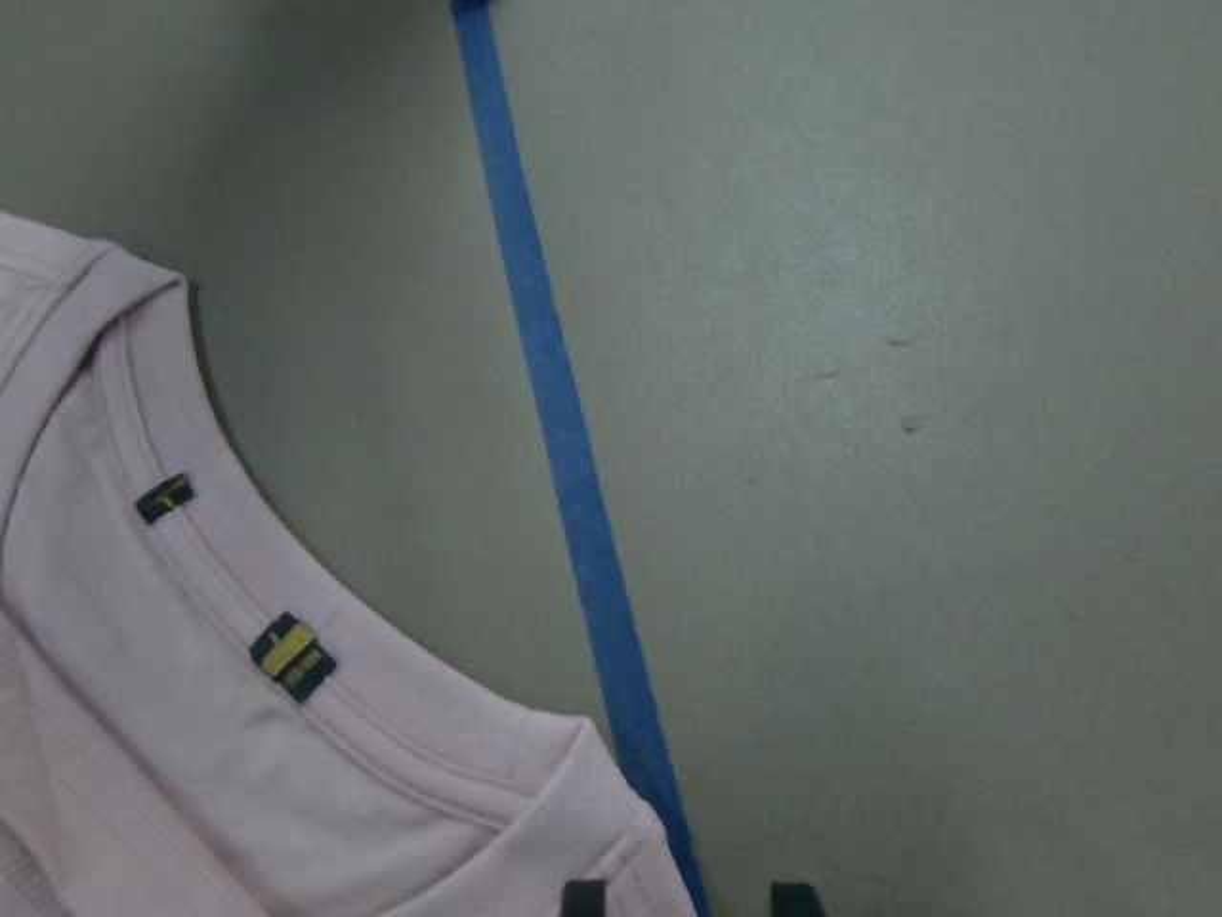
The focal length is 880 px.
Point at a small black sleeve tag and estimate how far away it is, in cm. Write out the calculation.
Pixel: (287, 650)
Opposite edges: (264, 630), (319, 681)
Apparent size = √((319 − 264)² + (681 − 630)²) = 75 px
Actual size ≈ 1.7 cm
Distance from the camera = focal length × actual size ÷ apparent size = 880 × 1.7 ÷ 75 = 19.9 cm
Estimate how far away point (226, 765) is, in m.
0.182
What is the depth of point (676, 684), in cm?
18.0
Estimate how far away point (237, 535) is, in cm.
20.0
